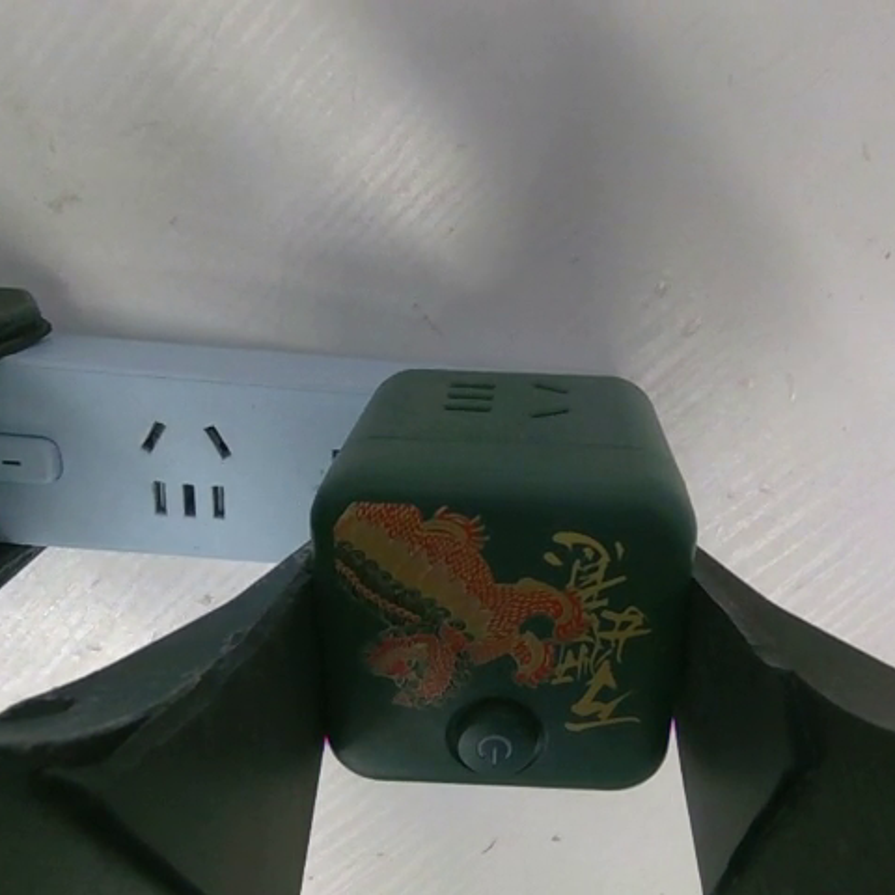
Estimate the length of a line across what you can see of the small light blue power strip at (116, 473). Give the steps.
Real span ≈ 4.5 cm
Opposite edges: (111, 548), (126, 342)
Span in pixels = √((126 − 111)² + (548 − 342)²) = 207 px
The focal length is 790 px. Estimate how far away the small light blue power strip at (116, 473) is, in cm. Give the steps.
Distance = focal length × real span / span in pixels = 790 × 4.5 / 207 = 17.2 cm
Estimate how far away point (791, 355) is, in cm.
19.4
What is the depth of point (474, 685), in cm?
12.1
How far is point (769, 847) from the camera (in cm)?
8.0
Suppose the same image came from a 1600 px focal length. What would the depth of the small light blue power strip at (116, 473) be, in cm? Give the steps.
Distance = focal length × real span / span in pixels = 1600 × 4.5 / 207 = 34.8 cm
